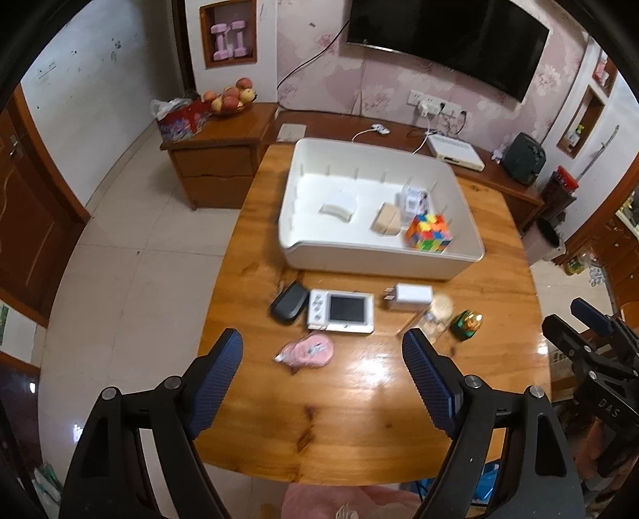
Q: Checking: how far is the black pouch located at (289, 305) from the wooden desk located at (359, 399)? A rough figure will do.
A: About 158 mm
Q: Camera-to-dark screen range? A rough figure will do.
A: About 321 mm
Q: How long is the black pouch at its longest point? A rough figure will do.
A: About 61 mm
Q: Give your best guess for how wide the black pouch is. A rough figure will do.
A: About 40 mm
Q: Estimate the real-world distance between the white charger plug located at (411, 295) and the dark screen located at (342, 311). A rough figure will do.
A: About 98 mm
